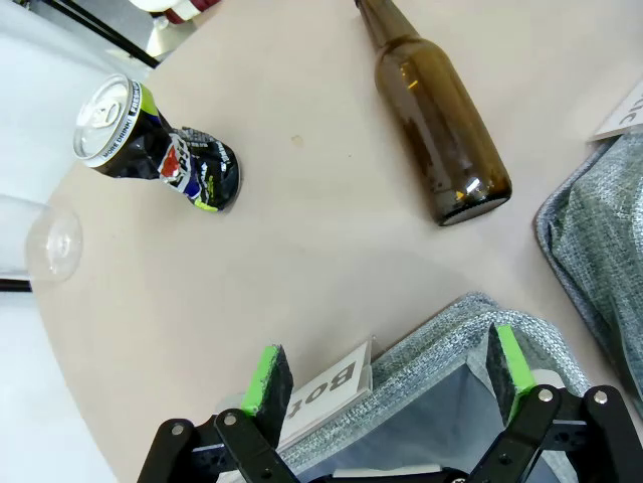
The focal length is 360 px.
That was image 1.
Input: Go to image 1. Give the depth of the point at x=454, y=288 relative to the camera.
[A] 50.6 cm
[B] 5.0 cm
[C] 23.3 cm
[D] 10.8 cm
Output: [C] 23.3 cm
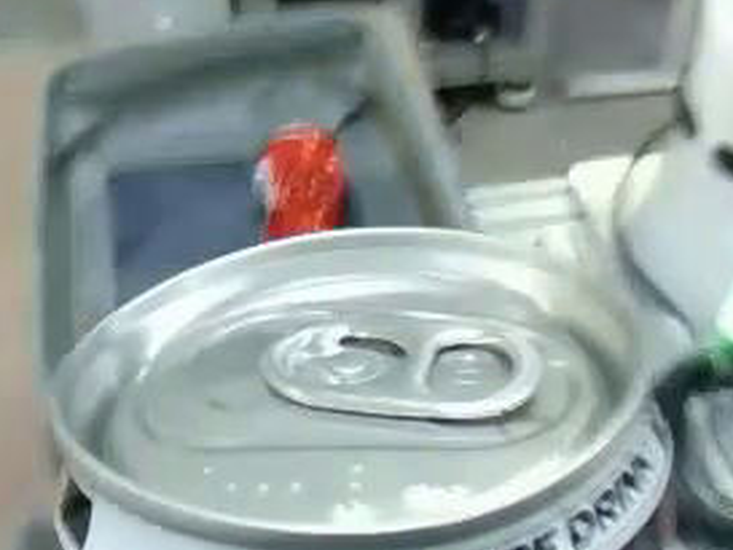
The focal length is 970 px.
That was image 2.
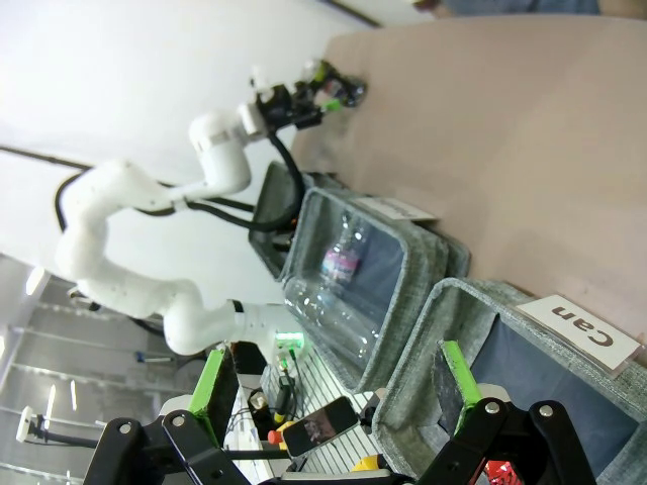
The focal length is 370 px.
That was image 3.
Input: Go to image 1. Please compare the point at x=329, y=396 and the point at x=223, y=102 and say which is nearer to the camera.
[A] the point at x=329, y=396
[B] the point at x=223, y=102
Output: [A] the point at x=329, y=396
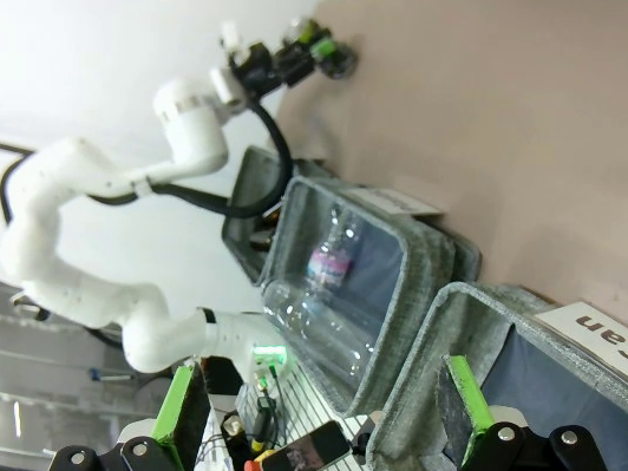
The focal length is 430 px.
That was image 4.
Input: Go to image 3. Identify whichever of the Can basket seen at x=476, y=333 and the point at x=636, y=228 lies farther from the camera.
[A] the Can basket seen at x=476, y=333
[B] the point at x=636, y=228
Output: [A] the Can basket seen at x=476, y=333
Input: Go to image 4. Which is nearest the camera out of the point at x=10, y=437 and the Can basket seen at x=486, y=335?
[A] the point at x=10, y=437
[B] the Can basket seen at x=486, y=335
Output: [B] the Can basket seen at x=486, y=335
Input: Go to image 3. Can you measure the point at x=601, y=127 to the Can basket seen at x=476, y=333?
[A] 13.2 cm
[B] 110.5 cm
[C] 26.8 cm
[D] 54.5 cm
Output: [C] 26.8 cm
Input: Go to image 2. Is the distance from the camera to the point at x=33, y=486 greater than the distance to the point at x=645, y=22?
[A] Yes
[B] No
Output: [B] No
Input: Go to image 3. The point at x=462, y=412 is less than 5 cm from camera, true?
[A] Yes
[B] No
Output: [B] No
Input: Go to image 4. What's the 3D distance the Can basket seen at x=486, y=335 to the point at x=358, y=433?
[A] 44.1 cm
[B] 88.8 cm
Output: [A] 44.1 cm
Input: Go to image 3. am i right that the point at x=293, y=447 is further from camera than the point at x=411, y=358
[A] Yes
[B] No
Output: [A] Yes
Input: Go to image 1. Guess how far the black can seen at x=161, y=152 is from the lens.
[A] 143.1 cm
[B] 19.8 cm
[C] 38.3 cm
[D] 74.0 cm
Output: [B] 19.8 cm
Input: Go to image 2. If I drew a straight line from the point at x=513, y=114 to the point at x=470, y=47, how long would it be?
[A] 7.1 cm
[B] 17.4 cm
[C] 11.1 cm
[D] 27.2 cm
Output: [B] 17.4 cm
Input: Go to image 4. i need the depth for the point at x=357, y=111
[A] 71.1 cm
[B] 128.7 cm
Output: [A] 71.1 cm
